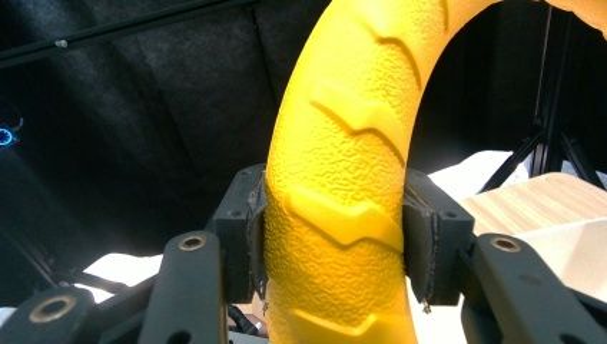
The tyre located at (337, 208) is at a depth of 7.4 cm.
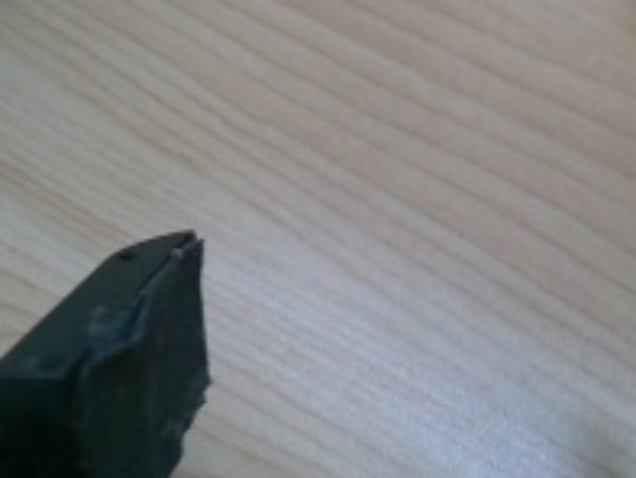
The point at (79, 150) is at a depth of 17.5 cm.
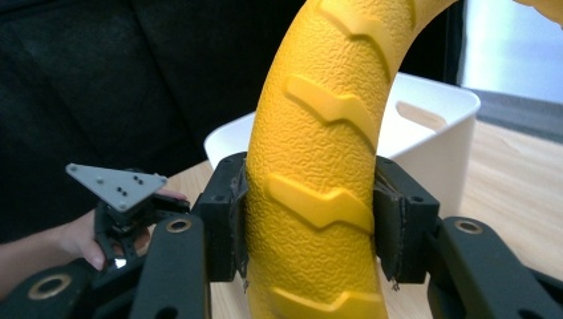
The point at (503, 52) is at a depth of 143.4 cm.
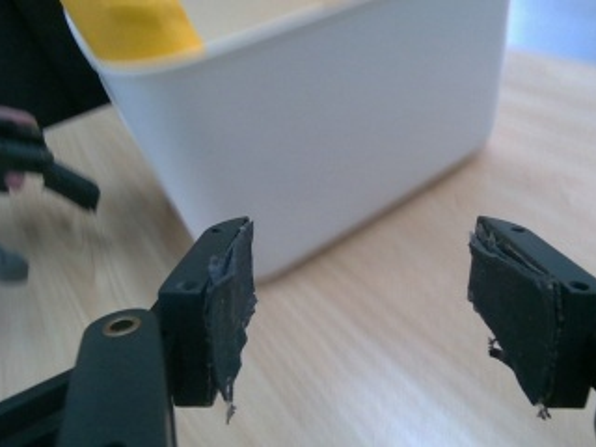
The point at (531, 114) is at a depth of 35.2 cm.
